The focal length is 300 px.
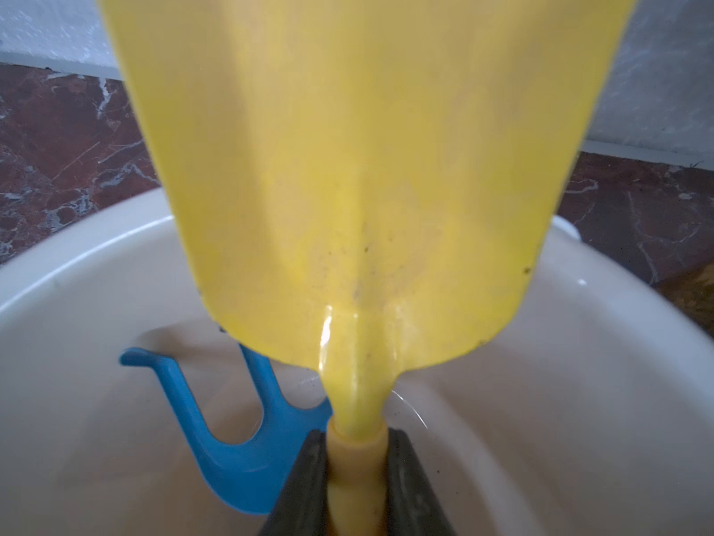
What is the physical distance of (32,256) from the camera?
74 millimetres

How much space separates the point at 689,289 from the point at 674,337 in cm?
16.0

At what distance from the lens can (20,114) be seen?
0.344 metres

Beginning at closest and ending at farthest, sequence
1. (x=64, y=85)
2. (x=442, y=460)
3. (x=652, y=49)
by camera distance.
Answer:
(x=442, y=460), (x=652, y=49), (x=64, y=85)

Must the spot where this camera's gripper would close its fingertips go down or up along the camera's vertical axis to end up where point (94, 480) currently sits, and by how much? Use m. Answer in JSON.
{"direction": "down", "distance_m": 0.021}

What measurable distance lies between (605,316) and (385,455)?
6.2cm

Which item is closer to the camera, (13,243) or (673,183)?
(13,243)

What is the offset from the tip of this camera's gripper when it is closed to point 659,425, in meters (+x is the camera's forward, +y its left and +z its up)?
(-0.023, -0.072, 0.017)

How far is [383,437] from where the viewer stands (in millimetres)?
79

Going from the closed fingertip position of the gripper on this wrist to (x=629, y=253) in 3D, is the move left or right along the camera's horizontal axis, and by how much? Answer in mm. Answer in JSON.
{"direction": "right", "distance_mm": 249}

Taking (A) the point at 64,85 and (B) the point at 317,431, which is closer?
(B) the point at 317,431

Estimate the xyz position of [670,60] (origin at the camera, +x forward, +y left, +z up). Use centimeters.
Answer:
(27.7, -28.4, 17.5)

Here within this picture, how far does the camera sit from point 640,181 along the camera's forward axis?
30.9 cm

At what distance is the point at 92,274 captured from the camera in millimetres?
78

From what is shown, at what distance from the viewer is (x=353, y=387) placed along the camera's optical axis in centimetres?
7.7

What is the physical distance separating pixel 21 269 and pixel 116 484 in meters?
0.091

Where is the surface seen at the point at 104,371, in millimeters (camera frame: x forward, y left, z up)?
(94, 80, -30)

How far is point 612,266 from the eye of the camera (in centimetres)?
7.2

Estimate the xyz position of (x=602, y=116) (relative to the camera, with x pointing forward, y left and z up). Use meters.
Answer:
(0.321, -0.259, 0.149)

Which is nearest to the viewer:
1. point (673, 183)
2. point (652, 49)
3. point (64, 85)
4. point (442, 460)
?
point (442, 460)

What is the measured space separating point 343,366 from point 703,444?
0.259 feet

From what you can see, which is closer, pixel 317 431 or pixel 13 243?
pixel 317 431

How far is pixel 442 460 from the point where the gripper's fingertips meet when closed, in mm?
141

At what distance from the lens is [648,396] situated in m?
0.071

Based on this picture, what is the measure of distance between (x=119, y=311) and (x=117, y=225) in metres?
0.025

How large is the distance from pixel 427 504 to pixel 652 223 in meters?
0.360

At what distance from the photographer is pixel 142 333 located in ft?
0.319
